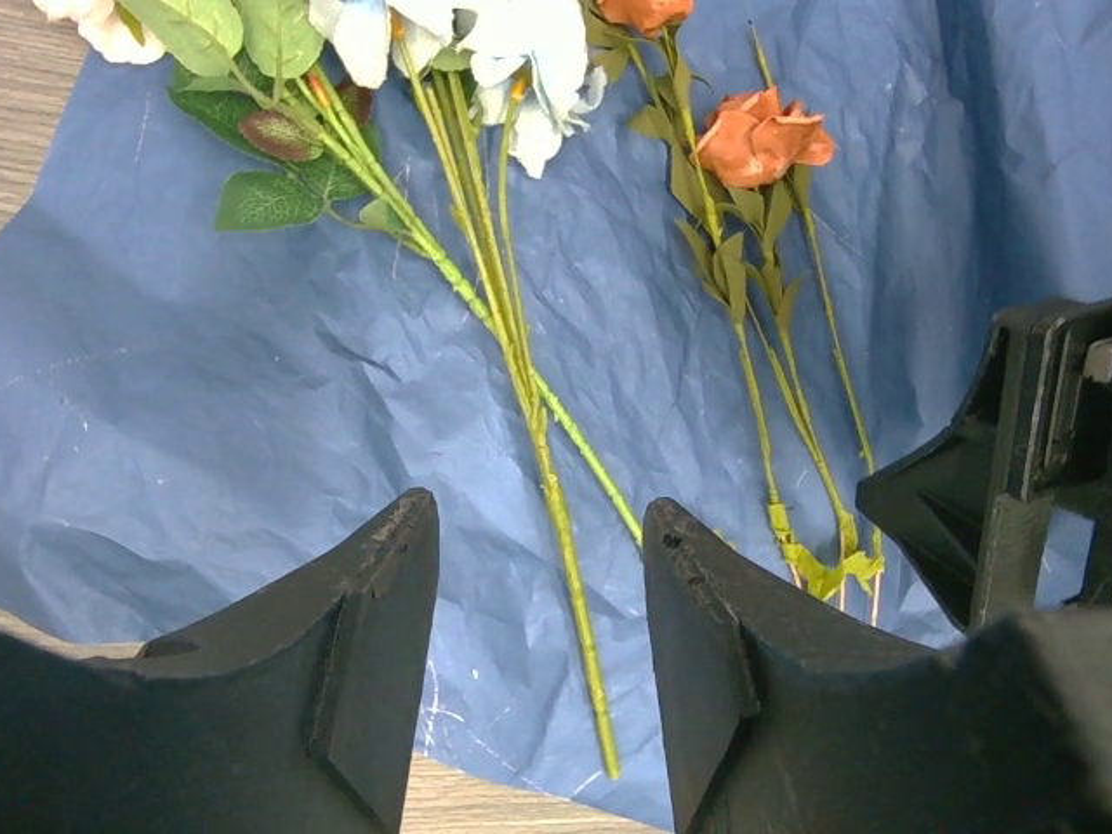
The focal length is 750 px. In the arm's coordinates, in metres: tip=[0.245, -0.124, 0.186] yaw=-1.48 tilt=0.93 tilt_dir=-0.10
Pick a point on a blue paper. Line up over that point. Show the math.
Blue paper: pixel (193, 390)
Spot straight below the gripper: (442, 476)
Error right in the picture ~ -0.092 m
Error up in the picture ~ 0.034 m
Picture right, in the arm's axes = (cos(yaw), sin(yaw)) = (cos(-1.48), sin(-1.48)) = (0.091, -0.996)
Picture up, in the arm's axes = (-sin(yaw), cos(yaw)) = (0.996, 0.091)
Move = error right * picture right + error up * picture up = -0.092 * (0.091, -0.996) + 0.034 * (0.996, 0.091) = (0.025, 0.095) m
New position = tip + move = (0.245, -0.124) + (0.025, 0.095) = (0.270, -0.029) m
Distance to move = sqrt(0.025**2 + 0.095**2) = 0.098 m
Lined up already (within 0.02 m)? 0.098 >= 0.02, so no
